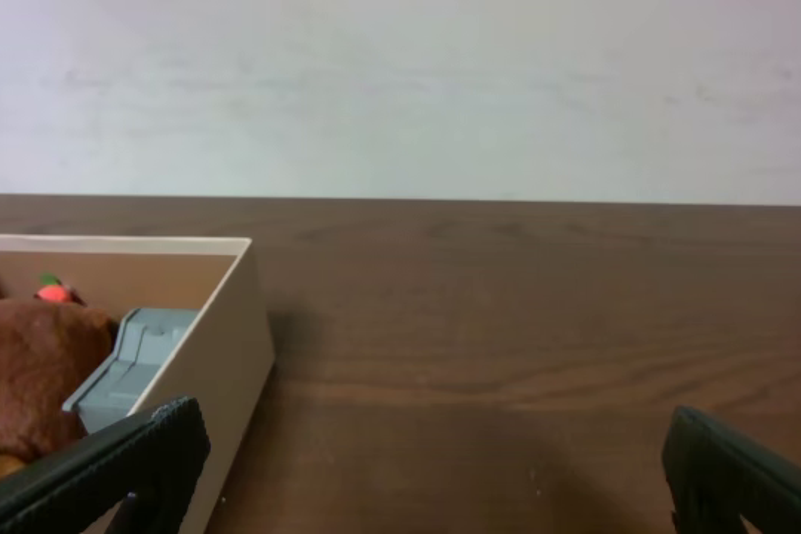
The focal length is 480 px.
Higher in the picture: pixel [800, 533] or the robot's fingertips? The robot's fingertips
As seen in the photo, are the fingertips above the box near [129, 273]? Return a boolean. False
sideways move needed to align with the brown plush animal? Left by 207 mm
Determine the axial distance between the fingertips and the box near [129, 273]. 207 mm
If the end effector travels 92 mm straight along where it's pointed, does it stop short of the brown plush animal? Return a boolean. True
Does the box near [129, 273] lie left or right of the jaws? Left
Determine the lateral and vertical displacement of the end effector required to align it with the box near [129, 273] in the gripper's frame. Left by 195 mm, down by 63 mm
